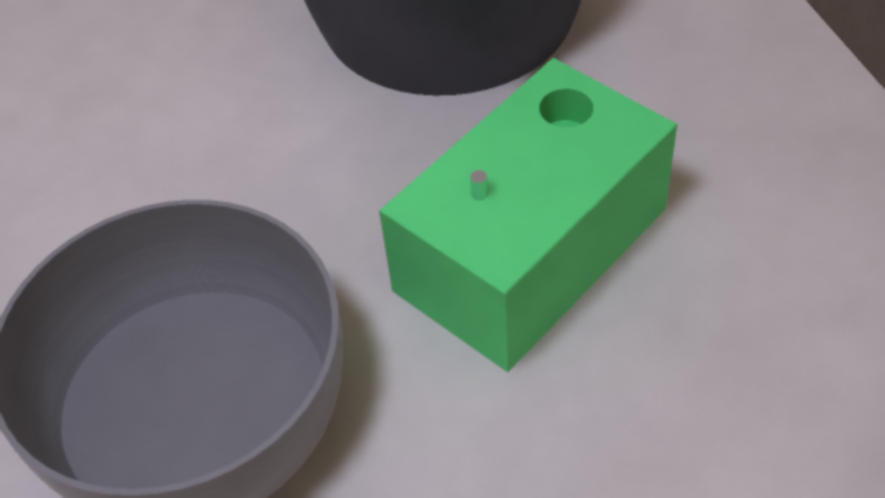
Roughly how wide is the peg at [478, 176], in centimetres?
0.6cm

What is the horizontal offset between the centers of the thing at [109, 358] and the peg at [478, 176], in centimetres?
11.6cm

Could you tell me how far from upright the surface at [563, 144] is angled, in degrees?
90 degrees

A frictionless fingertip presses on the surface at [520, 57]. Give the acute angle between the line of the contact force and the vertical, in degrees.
76 degrees

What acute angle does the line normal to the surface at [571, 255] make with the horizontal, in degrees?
0 degrees

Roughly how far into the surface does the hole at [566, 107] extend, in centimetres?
1.7cm

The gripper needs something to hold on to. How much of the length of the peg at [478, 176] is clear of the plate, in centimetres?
0.9cm

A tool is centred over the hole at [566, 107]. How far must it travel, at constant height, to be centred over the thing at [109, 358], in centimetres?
16.4cm

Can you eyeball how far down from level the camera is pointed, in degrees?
52 degrees

